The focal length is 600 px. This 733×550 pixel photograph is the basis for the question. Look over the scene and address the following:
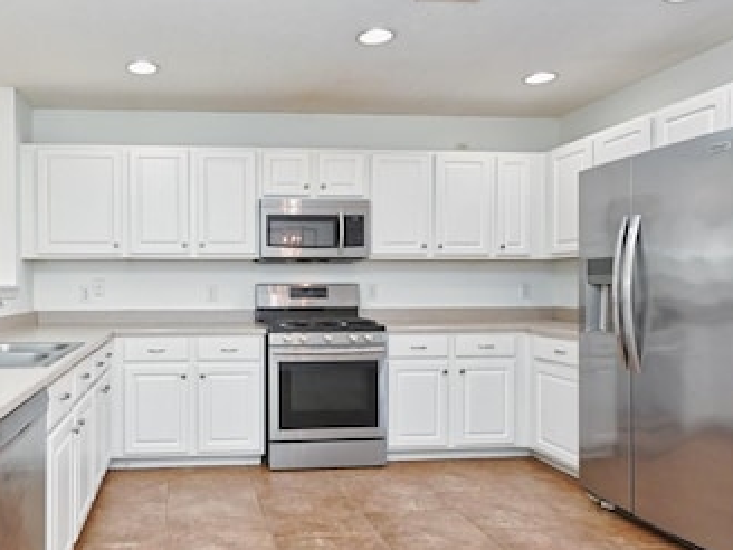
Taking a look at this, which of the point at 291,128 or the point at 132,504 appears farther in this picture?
the point at 291,128

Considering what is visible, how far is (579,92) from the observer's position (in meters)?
4.41

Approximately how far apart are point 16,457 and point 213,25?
2.15 m

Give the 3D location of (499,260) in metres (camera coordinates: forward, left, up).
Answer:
(4.80, -0.92, 0.10)

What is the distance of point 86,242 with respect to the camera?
364cm

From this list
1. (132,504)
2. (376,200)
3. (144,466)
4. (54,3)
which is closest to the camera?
(54,3)

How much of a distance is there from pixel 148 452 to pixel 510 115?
3552mm

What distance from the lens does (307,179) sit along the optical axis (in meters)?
4.07

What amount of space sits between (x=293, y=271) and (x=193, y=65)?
5.37 feet

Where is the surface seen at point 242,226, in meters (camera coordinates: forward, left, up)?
(3.93, 0.84, 0.32)

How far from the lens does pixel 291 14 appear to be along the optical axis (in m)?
2.76

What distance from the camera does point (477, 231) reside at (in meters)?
4.43

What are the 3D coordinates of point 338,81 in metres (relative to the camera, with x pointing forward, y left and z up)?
(3.76, 0.20, 1.17)

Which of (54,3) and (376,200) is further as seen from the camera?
(376,200)

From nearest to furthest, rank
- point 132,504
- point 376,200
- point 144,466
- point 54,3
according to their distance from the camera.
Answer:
1. point 54,3
2. point 132,504
3. point 144,466
4. point 376,200

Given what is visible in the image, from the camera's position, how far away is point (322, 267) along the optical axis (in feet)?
14.5

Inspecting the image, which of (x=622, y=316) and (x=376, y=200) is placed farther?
(x=376, y=200)

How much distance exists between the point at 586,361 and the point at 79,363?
2587 mm

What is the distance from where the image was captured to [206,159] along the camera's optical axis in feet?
12.7

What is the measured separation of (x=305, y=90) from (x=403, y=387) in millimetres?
1999

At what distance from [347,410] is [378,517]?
2.88ft

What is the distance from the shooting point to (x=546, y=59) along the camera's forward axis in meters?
3.67

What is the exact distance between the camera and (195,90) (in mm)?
3722
